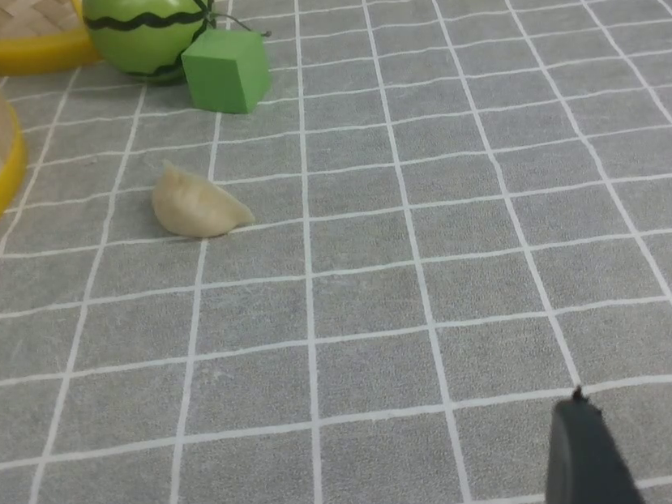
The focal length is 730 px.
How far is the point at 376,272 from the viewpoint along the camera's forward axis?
1.043 ft

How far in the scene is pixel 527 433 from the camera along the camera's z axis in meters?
0.25

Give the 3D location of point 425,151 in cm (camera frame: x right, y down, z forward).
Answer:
(4.6, -5.2, 38.2)

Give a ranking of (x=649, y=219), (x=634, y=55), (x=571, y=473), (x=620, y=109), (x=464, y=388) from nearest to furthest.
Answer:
1. (x=571, y=473)
2. (x=464, y=388)
3. (x=649, y=219)
4. (x=620, y=109)
5. (x=634, y=55)

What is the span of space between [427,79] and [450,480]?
26.9cm

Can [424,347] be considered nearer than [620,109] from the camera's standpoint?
Yes

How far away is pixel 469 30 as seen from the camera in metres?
0.48

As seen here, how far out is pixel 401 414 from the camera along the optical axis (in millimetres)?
261

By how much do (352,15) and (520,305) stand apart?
0.30 m

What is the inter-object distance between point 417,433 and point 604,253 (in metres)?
0.12

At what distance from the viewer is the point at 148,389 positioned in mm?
283

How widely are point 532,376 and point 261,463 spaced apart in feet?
0.34

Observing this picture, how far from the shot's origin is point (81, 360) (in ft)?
0.98

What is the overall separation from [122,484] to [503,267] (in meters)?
0.17

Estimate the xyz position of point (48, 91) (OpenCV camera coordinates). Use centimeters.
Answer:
(-18.2, -10.1, 48.0)

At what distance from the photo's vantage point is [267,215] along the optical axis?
357 millimetres

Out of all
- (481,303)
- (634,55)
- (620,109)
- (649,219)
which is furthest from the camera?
(634,55)

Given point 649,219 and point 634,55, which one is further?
point 634,55

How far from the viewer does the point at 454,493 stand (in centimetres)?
23.5

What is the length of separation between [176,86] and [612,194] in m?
0.27

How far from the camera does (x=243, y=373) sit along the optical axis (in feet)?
0.93

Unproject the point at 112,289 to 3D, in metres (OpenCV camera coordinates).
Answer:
(-0.099, 0.017, 0.330)

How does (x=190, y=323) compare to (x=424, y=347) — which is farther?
(x=190, y=323)
